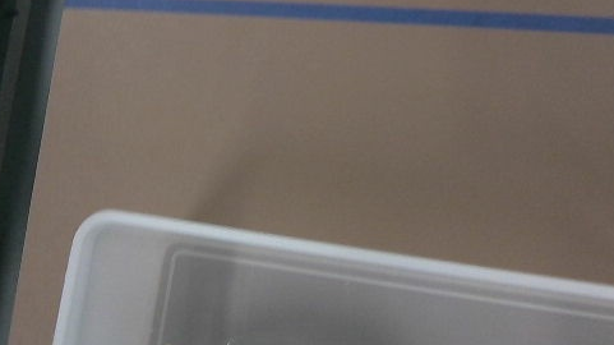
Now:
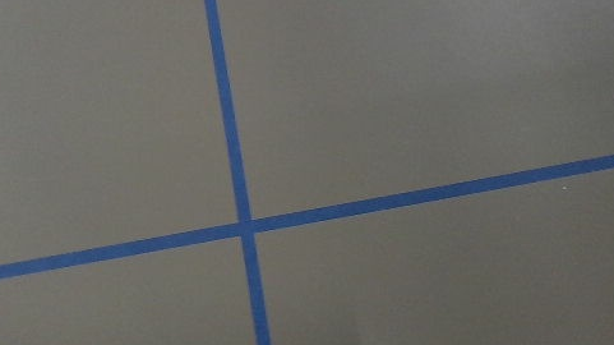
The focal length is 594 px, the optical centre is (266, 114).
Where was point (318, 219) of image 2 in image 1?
out of view
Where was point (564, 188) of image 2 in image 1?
out of view
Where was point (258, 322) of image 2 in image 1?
out of view
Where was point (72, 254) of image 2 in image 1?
[497, 17]
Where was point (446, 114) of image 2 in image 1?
out of view
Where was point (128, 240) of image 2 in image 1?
[572, 15]
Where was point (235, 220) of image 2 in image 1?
out of view
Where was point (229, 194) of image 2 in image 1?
out of view
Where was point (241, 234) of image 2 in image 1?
out of view
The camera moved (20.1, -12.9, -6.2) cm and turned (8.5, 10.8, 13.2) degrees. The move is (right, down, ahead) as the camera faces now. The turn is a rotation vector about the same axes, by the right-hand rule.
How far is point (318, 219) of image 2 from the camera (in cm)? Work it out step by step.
Same point in image 1: out of view, so can't triangulate
Estimated depth ≈ 44.5 cm
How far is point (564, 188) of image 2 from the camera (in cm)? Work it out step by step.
Same point in image 1: out of view, so can't triangulate
Estimated depth ≈ 45.3 cm
